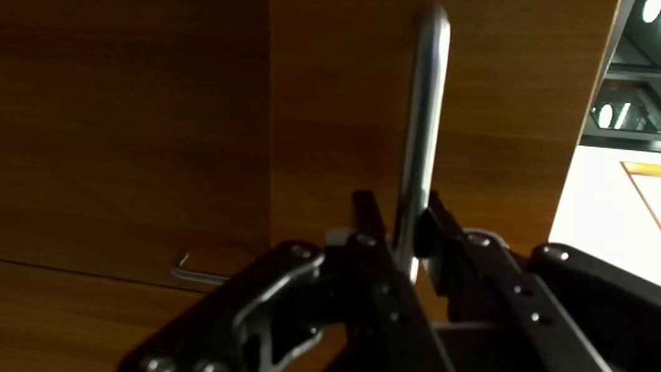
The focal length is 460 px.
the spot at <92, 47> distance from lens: 37.0 cm.
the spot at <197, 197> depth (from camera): 42.1 cm.
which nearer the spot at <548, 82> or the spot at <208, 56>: The spot at <548, 82>.
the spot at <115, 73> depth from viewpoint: 37.7 cm.
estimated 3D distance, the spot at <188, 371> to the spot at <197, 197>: 35.5 cm.
